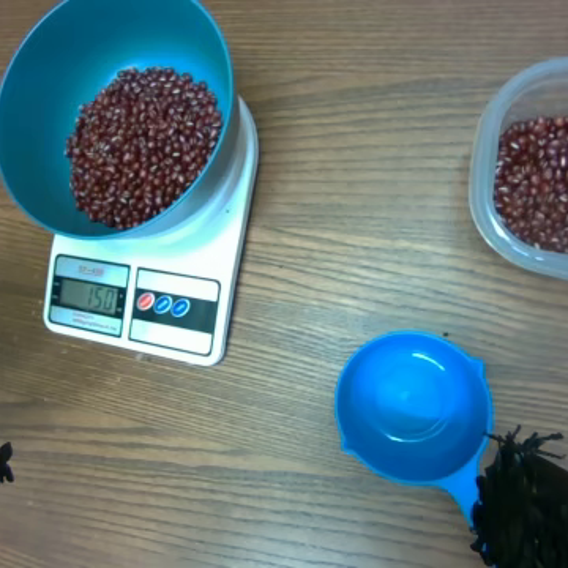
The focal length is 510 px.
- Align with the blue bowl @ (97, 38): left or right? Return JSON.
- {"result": "left"}
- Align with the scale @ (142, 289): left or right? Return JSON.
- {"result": "left"}
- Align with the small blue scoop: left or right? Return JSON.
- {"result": "right"}
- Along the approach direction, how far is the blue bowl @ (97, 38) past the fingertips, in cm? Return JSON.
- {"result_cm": 32.4}
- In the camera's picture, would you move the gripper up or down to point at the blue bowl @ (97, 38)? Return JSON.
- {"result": "up"}
